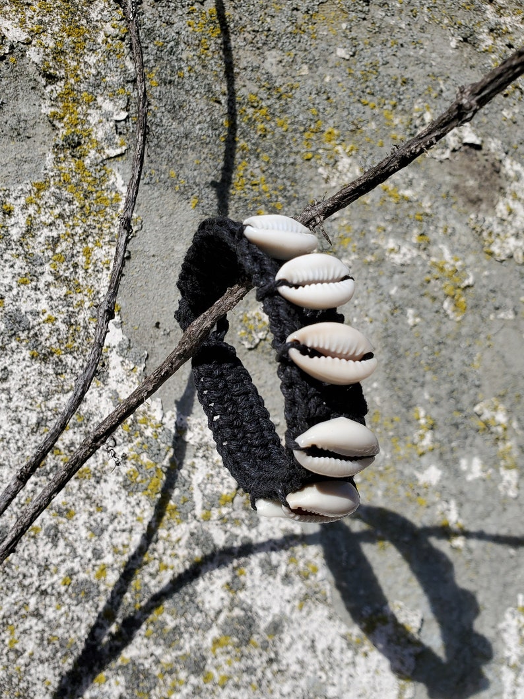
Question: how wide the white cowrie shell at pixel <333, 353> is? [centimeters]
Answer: About 1 centimetre, judging by the image.

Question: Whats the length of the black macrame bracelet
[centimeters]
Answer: Roughly 7 centimetres at its longest.

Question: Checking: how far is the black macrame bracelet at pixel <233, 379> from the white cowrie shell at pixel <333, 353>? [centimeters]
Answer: They're about 5 centimetres apart.

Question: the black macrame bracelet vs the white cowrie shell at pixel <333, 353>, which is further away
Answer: My answer is the black macrame bracelet.

